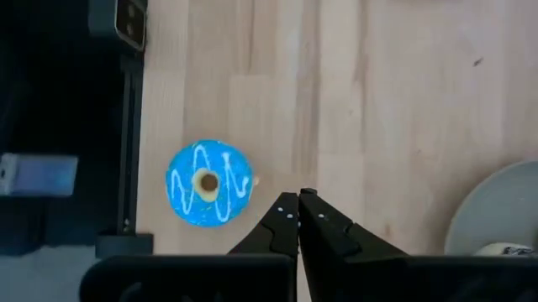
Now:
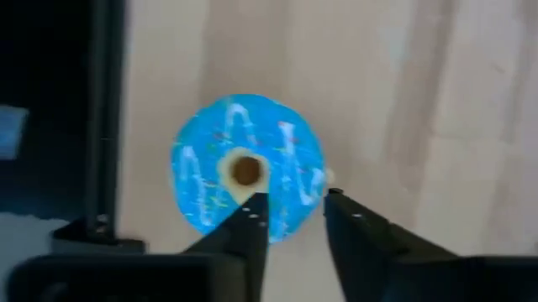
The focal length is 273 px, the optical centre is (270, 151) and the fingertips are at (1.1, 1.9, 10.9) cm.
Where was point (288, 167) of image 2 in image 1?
[228, 176]
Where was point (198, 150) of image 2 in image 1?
[180, 172]
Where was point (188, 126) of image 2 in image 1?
[175, 159]
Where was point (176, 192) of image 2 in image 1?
[169, 197]
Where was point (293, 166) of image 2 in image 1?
[230, 175]
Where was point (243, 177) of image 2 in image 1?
[206, 185]
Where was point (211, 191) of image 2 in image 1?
[188, 194]
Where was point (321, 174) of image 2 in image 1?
[248, 179]
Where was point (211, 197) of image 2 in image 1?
[188, 197]
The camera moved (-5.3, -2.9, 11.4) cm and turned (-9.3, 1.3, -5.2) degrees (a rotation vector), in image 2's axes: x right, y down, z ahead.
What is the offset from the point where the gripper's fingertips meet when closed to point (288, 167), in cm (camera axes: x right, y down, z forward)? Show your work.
In image 1: (228, 176)
Lens distortion: small
With the camera's turn undone = (228, 176) rotated by (9.3, -1.3, 5.2) degrees = (222, 127)
Shift in x = 222 − 288 = -66 px
Pixels from centre = 222 − 270 = -48 px
Depth = (focal length × move right − pixels from centre × move ahead) / shift = (273 × (-5.3) − (-48) × 11.4) / (-66) = (-1446.9 − (-547.2)) / (-66) = -899.7 / (-66) = 13.6 cm
Right of the camera = (x − centre x) × depth / focal length = (288 − 270) × 13.6 / 273 = 0.9 cm
Down from the camera = (y − centre y) × depth / focal length = (167 − 151) × 13.6 / 273 = 0.8 cm
Offset = (right, down, depth) − fingertips = (0.9, 0.8, 13.6) − (1.1, 1.9, 10.9) = (-0.2, -1.1, 2.7) cm
Between the fingers? no
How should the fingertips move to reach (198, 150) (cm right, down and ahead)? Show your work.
In image 1: (180, 172)
Lens distortion: small
With the camera's turn undone = (180, 172) rotated by (9.3, -1.3, 5.2) degrees = (173, 119)
Shift in y = 119 − 150 = -31 px
Pixels from centre = 119 − 151 = -32 px
Depth = (focal length × move down − pixels from centre × move ahead) / shift = (273 × (-2.9) − (-32) × 11.4) / (-31) = (-791.7 − (-364.8)) / (-31) = -426.9 / (-31) = 13.8 cm
Right of the camera = (x − centre x) × depth / focal length = (198 − 270) × 13.8 / 273 = -3.6 cm
Down from the camera = (y − centre y) × depth / focal length = (150 − 151) × 13.8 / 273 = -0.1 cm
Offset = (right, down, depth) − fingertips = (-3.6, -0.1, 13.8) − (1.1, 1.9, 10.9) = (-4.7, -2.0, 2.9) cm
Between the fingers? no
